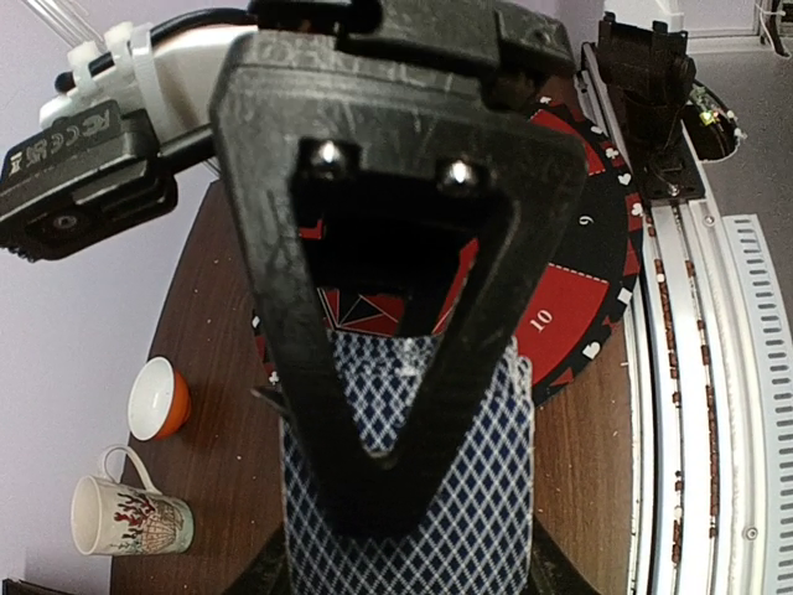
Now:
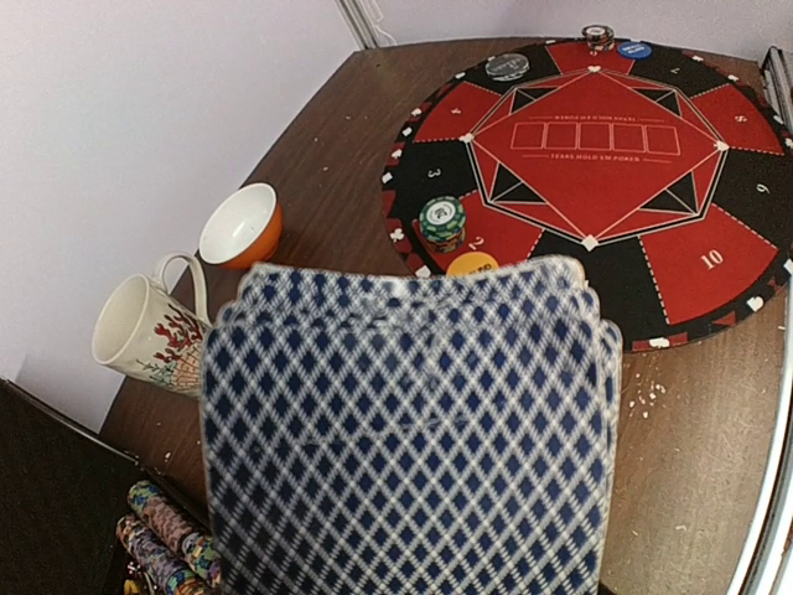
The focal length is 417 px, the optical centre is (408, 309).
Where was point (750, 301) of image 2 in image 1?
[586, 350]
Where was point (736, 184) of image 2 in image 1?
[557, 226]
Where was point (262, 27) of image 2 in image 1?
hidden
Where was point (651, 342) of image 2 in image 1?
hidden
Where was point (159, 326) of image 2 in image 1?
[116, 515]
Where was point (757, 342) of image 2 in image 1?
[601, 388]
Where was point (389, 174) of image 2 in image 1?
[257, 317]
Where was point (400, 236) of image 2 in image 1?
[277, 378]
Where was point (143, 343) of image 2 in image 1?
[109, 532]
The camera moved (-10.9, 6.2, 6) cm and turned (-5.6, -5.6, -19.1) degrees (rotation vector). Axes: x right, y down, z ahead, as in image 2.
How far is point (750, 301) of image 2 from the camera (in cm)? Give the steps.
Same point in image 1: (586, 350)
Lens distortion: too large to triangulate
Estimated depth ~ 25.9 cm
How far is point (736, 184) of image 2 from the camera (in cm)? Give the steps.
Same point in image 1: (557, 226)
Lens distortion: too large to triangulate
Estimated depth ~ 30.5 cm
